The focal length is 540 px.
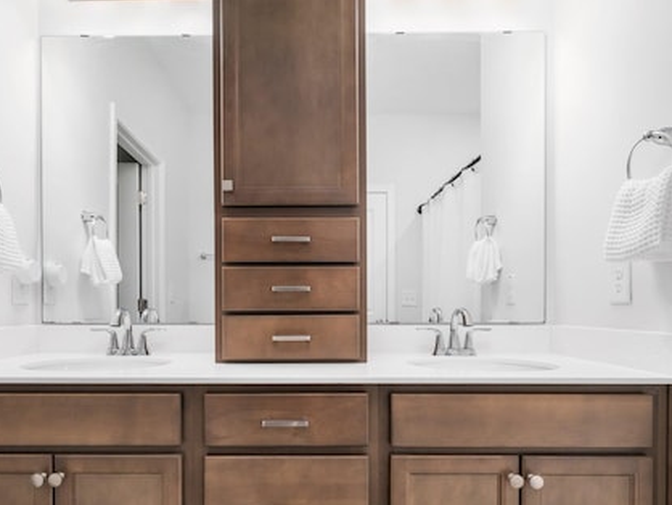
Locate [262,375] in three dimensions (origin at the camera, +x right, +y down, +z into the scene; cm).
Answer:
(-18, 30, 130)

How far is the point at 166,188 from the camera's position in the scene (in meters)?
1.97

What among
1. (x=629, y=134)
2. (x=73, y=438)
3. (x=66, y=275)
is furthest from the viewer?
(x=66, y=275)

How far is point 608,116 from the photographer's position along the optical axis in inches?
67.7

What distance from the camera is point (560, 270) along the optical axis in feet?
6.48

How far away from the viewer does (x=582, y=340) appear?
1.78 metres

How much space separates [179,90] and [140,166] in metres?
0.30

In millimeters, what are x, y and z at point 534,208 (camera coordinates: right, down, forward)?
(706, -150, 2027)

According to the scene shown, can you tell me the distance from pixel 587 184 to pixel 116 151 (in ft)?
5.30

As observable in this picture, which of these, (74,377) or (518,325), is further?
(518,325)

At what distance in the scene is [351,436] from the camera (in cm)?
128

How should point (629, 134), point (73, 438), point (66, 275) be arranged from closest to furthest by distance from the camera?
1. point (73, 438)
2. point (629, 134)
3. point (66, 275)

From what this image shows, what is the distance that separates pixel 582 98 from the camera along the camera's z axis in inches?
73.9

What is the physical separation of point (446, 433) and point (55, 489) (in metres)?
0.95

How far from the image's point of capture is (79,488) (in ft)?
4.01

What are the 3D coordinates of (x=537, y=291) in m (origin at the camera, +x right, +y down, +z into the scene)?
(0.72, 0.15, 1.99)

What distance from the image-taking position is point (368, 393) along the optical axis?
1.31 metres

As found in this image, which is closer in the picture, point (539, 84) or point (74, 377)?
point (74, 377)

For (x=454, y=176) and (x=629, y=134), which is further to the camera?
(x=454, y=176)

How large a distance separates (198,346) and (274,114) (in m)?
0.84

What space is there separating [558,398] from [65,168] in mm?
1787

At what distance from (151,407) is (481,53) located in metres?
1.64

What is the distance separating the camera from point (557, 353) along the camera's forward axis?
1.94 metres
